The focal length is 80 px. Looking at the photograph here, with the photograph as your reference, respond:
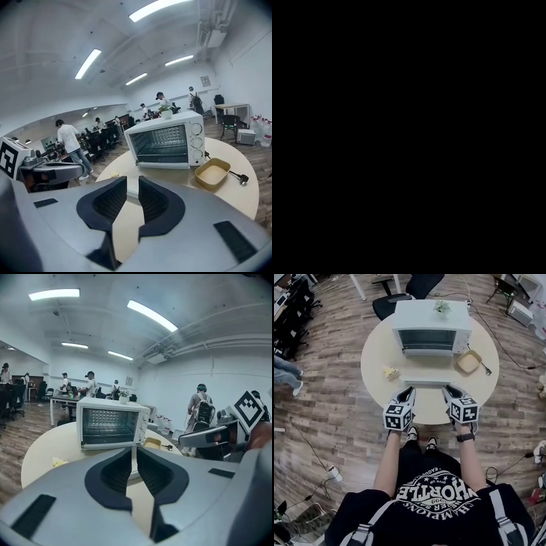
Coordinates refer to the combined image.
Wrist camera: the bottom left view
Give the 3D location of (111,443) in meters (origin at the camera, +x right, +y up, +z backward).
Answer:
(-0.147, -0.205, -0.460)

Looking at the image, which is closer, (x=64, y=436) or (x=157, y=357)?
(x=64, y=436)

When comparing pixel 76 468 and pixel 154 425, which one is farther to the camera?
pixel 154 425

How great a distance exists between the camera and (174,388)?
2.841 metres

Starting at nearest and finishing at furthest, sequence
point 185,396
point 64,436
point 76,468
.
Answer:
point 76,468
point 64,436
point 185,396

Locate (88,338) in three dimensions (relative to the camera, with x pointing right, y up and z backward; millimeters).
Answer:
(-2035, 3131, -2512)

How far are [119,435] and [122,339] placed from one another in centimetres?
381.1

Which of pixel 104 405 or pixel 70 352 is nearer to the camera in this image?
pixel 104 405

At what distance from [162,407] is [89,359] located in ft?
14.308

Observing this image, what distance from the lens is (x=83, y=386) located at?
3.761m

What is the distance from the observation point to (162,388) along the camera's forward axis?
3332mm

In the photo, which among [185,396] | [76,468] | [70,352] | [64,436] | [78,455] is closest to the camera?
[76,468]

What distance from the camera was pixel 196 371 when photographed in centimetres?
211.4

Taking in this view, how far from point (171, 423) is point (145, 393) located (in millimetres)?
2232

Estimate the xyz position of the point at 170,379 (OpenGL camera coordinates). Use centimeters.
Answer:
(139.1, 120.7, -299.7)

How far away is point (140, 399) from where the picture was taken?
475.7cm

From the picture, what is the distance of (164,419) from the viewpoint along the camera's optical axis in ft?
8.993

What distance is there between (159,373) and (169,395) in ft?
4.176

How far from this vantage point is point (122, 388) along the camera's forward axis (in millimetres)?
4779

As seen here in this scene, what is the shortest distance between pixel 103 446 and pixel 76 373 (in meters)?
4.671

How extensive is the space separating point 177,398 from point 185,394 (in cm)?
35.2

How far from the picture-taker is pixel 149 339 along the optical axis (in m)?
2.510

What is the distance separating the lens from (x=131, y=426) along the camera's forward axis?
0.558 meters
